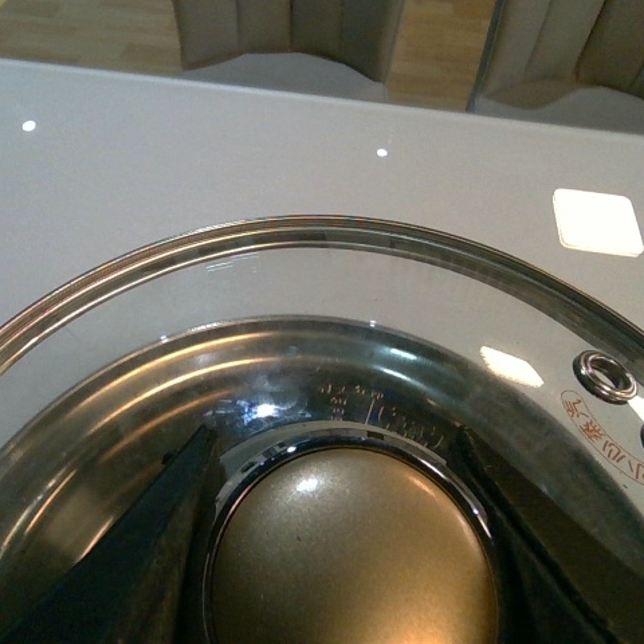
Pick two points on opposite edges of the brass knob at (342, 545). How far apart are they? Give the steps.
Actual span ≈ 4.0 cm
Edge pixels: (219, 545), (490, 545)
Apparent span = 490 − 219 = 271 px
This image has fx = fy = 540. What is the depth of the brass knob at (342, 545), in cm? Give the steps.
Distance from the camera = focal length × actual span ÷ apparent span = 540 × 4.0 ÷ 271 = 8.0 cm
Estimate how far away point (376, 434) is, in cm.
9.0
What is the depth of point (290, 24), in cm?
117.4
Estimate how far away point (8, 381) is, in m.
0.16
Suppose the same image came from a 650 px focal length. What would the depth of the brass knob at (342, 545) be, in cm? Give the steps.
Distance from the camera = focal length × actual span ÷ apparent span = 650 × 4.0 ÷ 271 = 9.6 cm
